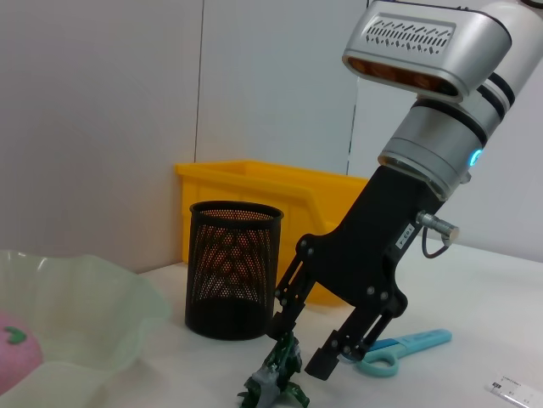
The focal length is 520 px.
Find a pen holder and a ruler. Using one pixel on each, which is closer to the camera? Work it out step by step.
Pen holder: at (234, 234), depth ≈ 41.7 cm
Ruler: at (507, 388), depth ≈ 35.4 cm
Compare the depths: 35.4 < 41.7
Closer to the camera: ruler
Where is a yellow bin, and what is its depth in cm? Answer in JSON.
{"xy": [314, 199], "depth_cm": 49.7}
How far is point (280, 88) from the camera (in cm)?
74.5
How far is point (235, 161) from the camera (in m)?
0.678
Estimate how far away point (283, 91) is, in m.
0.752
